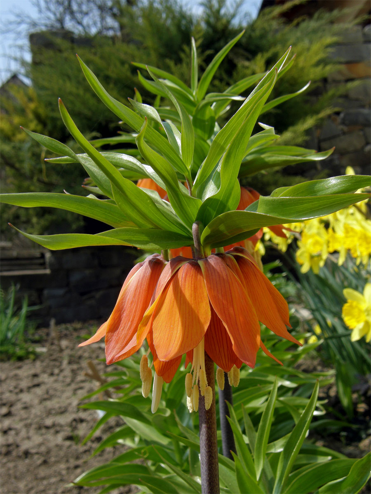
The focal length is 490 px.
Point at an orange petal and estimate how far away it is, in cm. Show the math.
Position in the image: (232, 308)
Endpoints: (209, 255), (254, 365)
Size in pixels = √((254 - 209)² + (365 - 255)²) = 119 px
True size ≈ 6.0 cm
Distance from the camera = focal length · true size / size in pixels = 490 · 6.0 / 119 = 24.7 cm
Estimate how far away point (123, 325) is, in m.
0.27
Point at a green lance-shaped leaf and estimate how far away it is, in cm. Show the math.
Position in the image: (114, 238)
Endpoints: (10, 225), (190, 238)
Size in pixels = √((190 - 10)² + (238 - 225)²) = 180 px
True size ≈ 9.4 cm
Distance from the camera = focal length · true size / size in pixels = 490 · 9.4 / 180 = 25.6 cm
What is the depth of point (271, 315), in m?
0.27
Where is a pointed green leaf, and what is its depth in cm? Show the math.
Position in the image: (121, 185)
Endpoints: (59, 102), (170, 229)
Size in pixels = √((170 - 59)² + (229 - 102)²) = 169 px
True size ≈ 8.8 cm
Distance from the camera = focal length · true size / size in pixels = 490 · 8.8 / 169 = 25.5 cm
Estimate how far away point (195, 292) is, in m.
0.25
